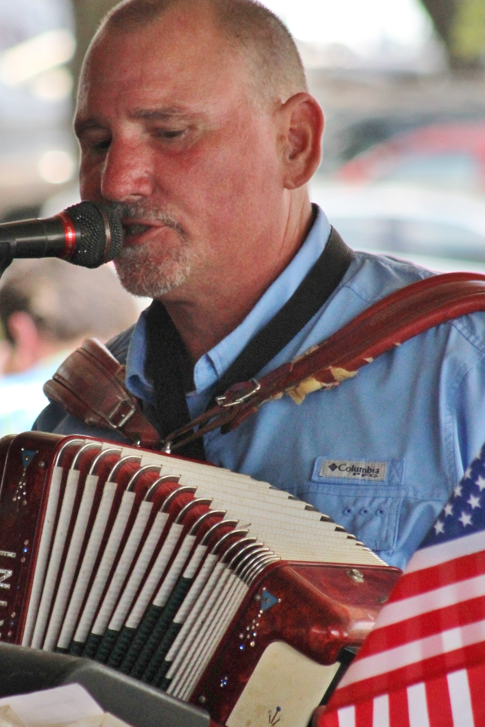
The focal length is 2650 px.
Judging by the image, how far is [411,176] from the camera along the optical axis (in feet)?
68.8

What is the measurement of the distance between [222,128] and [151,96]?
125 mm

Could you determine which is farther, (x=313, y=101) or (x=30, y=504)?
(x=313, y=101)

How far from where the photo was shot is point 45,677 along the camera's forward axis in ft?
8.89

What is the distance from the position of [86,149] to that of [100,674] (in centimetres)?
190

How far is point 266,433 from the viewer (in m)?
4.20

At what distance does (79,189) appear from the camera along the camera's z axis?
4.59 meters

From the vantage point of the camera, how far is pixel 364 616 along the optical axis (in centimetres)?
329

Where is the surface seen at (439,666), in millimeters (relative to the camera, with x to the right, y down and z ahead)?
(243, 375, 3264)

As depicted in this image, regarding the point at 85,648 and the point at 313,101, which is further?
the point at 313,101

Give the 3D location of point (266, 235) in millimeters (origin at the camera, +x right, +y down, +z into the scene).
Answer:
(39, -211, 4363)

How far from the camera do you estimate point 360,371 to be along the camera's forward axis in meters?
4.14

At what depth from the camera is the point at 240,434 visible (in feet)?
14.0

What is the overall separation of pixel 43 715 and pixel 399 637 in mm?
710

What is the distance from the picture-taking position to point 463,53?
19.3m

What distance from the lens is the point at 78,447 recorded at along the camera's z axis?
3.76m

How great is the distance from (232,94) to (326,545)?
1.00 meters

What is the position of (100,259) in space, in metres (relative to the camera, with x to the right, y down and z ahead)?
(-0.20, -0.15, 3.81)

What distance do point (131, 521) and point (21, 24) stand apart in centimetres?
2776

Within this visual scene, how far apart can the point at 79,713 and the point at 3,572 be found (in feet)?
4.01

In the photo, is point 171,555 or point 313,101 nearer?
point 171,555
